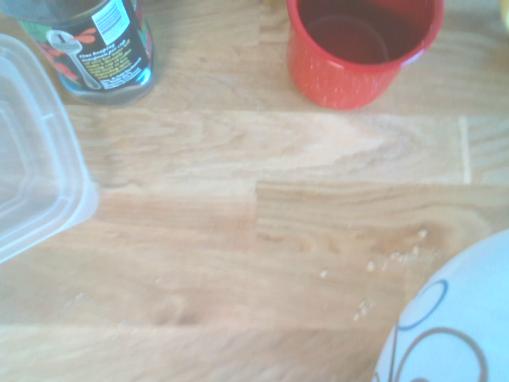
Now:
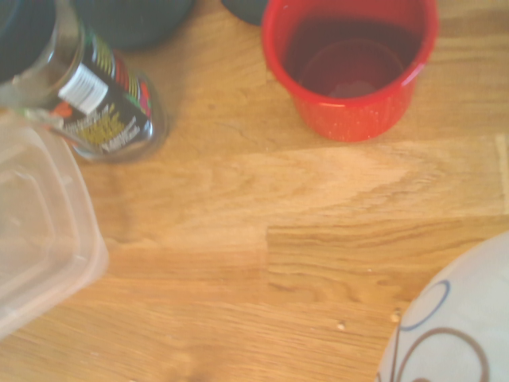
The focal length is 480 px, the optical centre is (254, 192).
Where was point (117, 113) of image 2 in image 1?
[129, 49]
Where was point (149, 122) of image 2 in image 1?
[149, 66]
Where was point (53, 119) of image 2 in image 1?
[73, 45]
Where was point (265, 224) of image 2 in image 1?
[255, 179]
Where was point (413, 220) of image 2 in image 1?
[388, 183]
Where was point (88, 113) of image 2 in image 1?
[107, 44]
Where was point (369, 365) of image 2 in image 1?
[345, 309]
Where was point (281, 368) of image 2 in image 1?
[267, 312]
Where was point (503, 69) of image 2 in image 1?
[467, 61]
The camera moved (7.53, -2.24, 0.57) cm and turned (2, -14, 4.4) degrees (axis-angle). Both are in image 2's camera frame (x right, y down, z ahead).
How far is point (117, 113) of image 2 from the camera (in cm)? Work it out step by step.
Same point in image 1: (129, 49)
Lens distortion: small
Without the rotation = (129, 49) rotated by (-2, 14, -4.4) degrees = (240, 77)
Parallax in x = 240 - 117 = 123 px
Pixels from centre = 240 - 254 = -14 px
Depth = (focal length · move right - pixels from centre · move ahead) / parallax = (480 · 7.53 - (-14) · 0.57) / 123 = (3614.4 - (-7.98)) / 123 = 3622.38 / 123 = 29.5 cm
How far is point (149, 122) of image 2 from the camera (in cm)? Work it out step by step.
Same point in image 1: (149, 66)
Lens distortion: small
Without the rotation = (149, 66) rotated by (-2, 14, -4.4) degrees = (260, 90)
Parallax in x = 260 - 149 = 111 px
Pixels from centre = 260 - 254 = 6 px
Depth = (focal length · move right - pixels from centre · move ahead) / parallax = (480 · 7.53 - 6 · 0.57) / 111 = (3614.4 - 3.42) / 111 = 3610.98 / 111 = 32.5 cm
